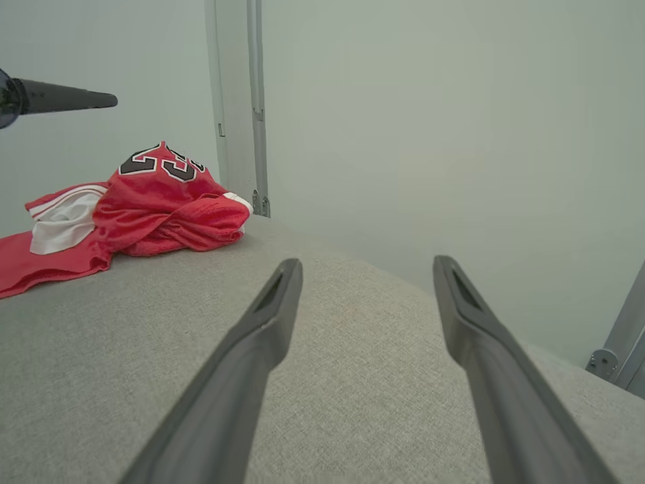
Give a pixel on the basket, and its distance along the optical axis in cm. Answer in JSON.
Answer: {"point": null, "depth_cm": null}
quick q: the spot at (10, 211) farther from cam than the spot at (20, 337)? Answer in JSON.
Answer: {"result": true}
